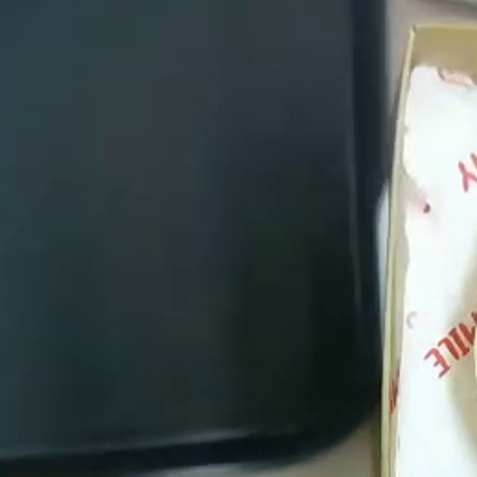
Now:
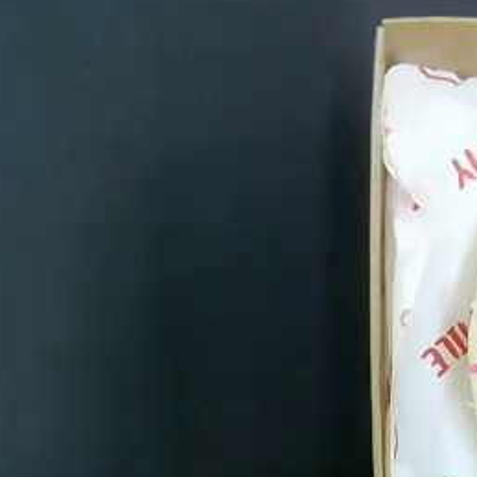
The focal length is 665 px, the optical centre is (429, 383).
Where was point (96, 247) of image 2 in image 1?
out of view
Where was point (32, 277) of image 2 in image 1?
out of view
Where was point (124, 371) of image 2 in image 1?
out of view
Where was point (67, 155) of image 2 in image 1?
out of view
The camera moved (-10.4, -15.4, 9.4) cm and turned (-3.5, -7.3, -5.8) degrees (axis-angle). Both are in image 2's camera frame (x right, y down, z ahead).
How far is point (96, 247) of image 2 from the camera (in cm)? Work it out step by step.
Match in image 1: out of view, so can't triangulate
Depth ≈ 13.0 cm
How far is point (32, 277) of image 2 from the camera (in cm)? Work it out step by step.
Match in image 1: out of view, so can't triangulate
Depth ≈ 12.8 cm
